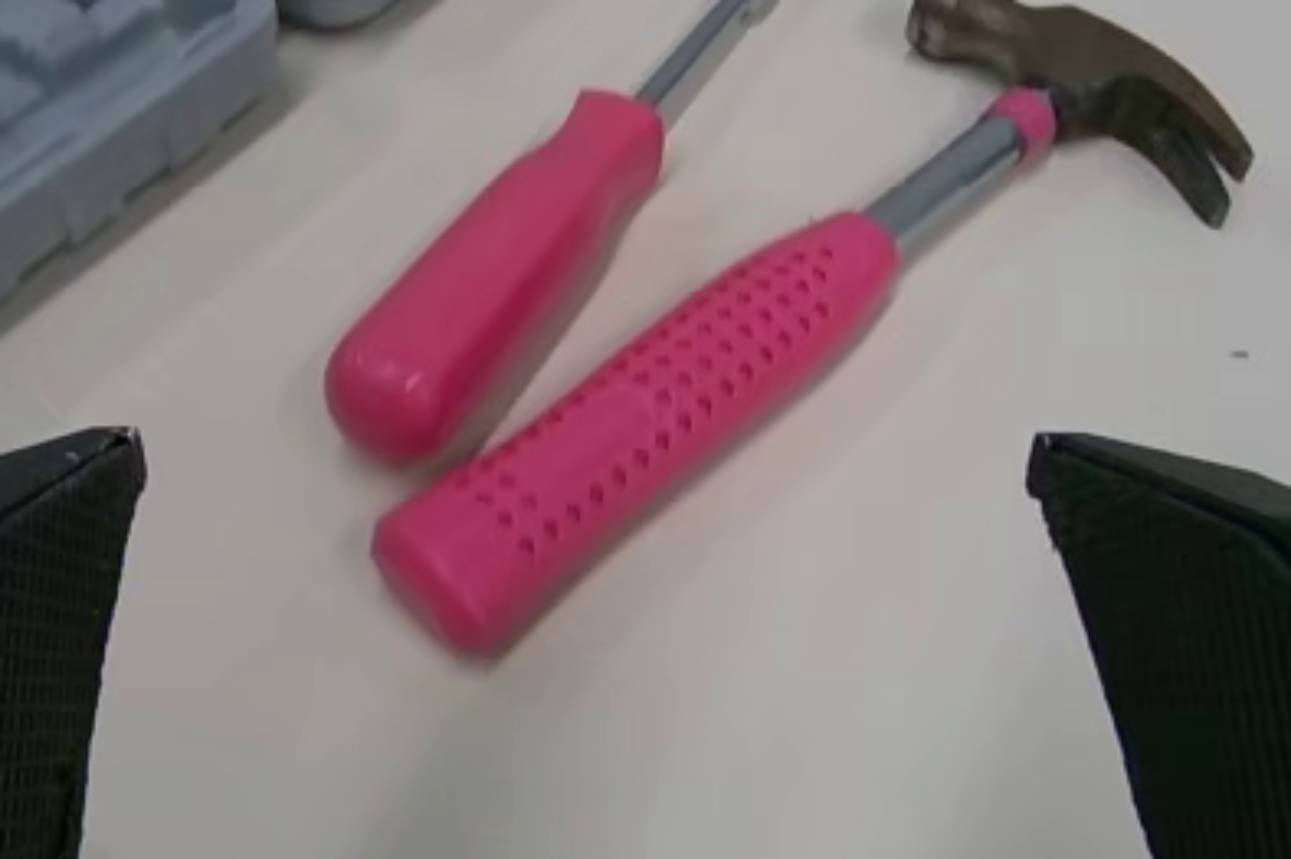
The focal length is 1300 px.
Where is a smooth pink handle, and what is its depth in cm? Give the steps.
Location: (460, 326)
Endpoints: (449, 224), (551, 321)
Size in pixels = √((551 − 449)² + (321 − 224)²) = 141 px
Real size ≈ 2.3 cm
Distance from the camera = focal length × real size / size in pixels = 1300 × 2.3 / 141 = 21.2 cm
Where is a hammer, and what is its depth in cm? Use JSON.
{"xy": [496, 539], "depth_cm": 17.8}
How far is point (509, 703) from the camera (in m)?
0.176
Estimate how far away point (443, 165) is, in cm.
24.8
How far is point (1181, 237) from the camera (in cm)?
21.9
